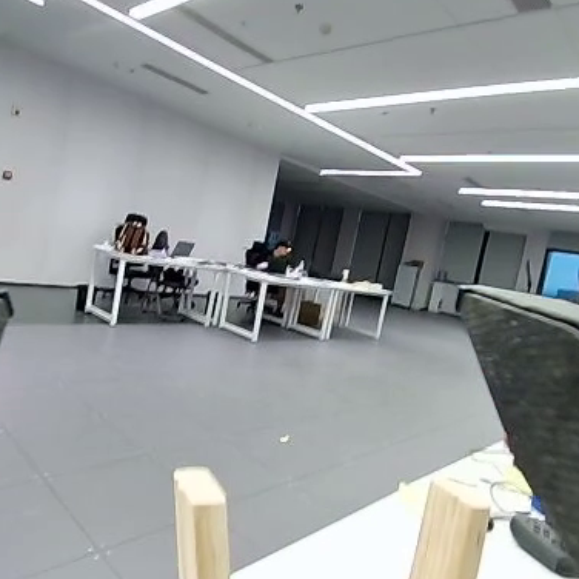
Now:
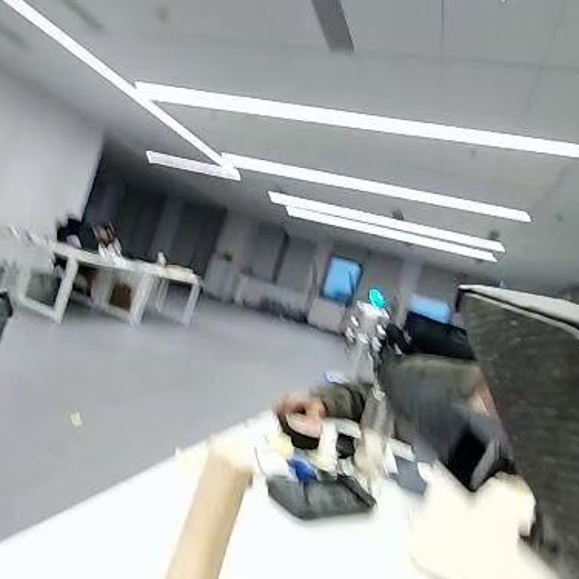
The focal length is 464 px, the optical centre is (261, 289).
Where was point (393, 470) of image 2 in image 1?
out of view
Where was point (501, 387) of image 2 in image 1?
on the gripper
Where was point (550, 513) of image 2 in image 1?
on the gripper
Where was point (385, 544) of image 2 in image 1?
out of view
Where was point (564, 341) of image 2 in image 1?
on the gripper
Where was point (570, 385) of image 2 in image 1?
on the gripper
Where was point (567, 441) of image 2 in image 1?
on the gripper
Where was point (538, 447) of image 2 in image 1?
on the gripper
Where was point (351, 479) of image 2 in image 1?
out of view
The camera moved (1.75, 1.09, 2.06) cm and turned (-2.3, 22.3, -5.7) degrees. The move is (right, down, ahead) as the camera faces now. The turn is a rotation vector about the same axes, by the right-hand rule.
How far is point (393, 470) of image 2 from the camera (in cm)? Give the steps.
Same point in image 1: out of view, so can't triangulate
Depth ~ 109.9 cm
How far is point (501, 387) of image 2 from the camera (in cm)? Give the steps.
Same point in image 1: it moves with the camera, so can't triangulate
Depth ~ 9.1 cm
